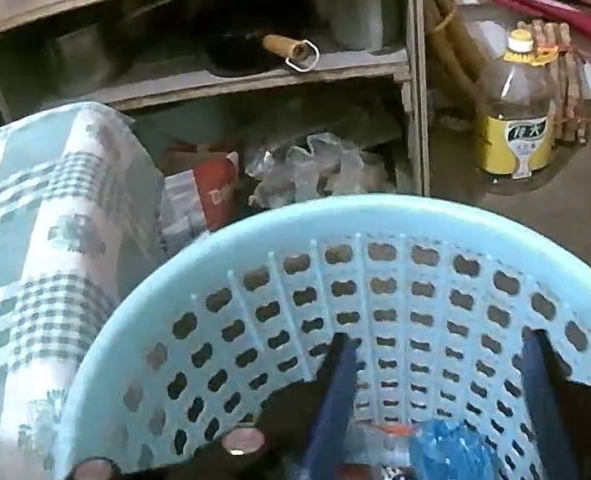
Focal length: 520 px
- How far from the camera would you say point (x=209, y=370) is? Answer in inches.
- Somewhere near 11.0 inches.
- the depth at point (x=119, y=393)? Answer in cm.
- About 22.2 centimeters.
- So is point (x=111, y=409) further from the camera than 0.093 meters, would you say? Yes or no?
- Yes
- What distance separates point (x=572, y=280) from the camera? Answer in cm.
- Depth: 21.0 centimeters.
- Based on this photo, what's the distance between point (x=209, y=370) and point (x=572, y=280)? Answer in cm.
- Best guess: 19.4 centimeters.
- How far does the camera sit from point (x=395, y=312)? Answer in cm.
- About 30.3 centimeters.
